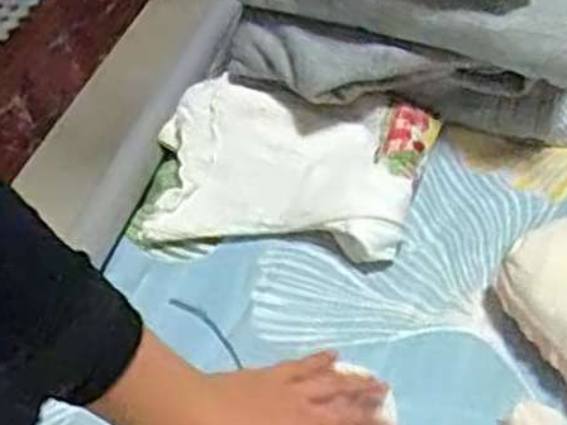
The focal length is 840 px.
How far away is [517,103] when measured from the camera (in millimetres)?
665

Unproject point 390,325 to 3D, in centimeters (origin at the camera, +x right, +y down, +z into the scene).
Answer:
(7.9, 8.3, 60.9)

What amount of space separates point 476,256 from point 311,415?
0.22 m

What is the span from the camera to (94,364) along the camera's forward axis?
412 millimetres

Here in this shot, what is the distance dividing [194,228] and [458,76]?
0.24 m

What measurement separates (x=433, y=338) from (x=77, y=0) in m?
1.60

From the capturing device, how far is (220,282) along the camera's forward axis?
64.4 cm

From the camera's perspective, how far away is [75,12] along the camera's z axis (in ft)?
6.58

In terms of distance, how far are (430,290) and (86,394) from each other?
29.6 centimetres

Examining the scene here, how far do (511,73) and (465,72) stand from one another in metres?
0.04

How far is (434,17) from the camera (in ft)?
2.02

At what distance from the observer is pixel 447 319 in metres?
0.61

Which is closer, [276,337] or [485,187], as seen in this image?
[276,337]

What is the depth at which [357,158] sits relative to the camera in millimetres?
659

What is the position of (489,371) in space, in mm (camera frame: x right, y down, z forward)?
(143, 111, 569)

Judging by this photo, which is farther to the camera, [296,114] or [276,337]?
[296,114]

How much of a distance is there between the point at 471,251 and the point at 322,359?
0.577 feet

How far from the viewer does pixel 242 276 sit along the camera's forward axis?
0.64 m

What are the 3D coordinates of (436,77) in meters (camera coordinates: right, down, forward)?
(0.121, -0.107, 0.660)

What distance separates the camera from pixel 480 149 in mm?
695
